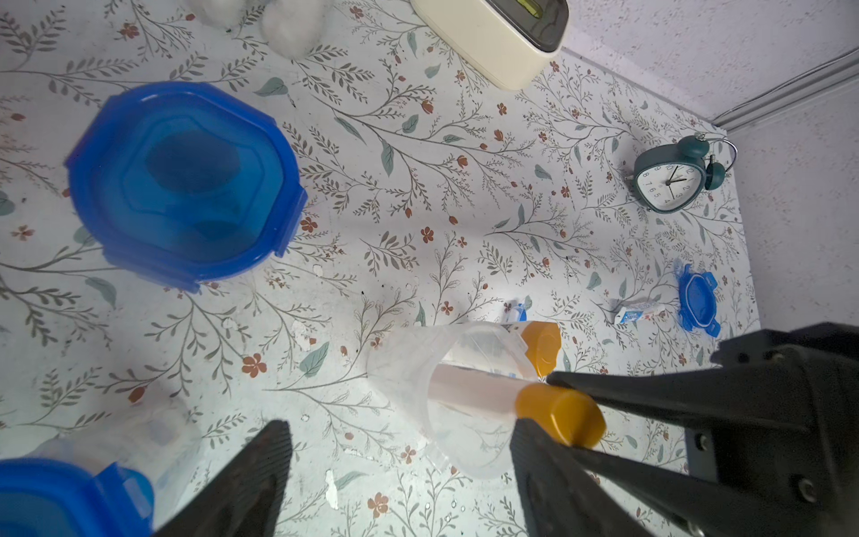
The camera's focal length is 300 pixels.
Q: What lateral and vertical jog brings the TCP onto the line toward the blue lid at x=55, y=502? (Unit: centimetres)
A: left by 11.7; down by 2.2
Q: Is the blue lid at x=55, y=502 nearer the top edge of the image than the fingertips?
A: no
